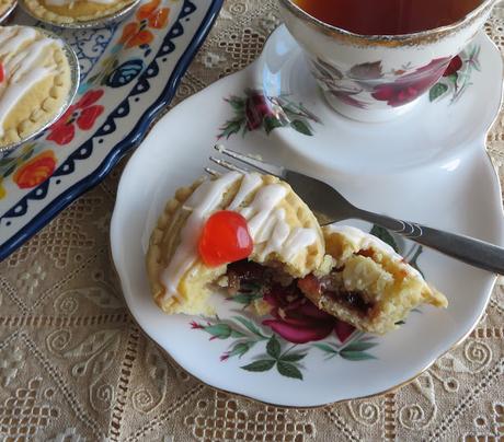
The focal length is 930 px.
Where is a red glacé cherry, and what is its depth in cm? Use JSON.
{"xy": [225, 239], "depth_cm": 35.6}
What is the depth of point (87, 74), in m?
0.475
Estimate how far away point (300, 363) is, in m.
0.352
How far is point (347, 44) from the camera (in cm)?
36.6
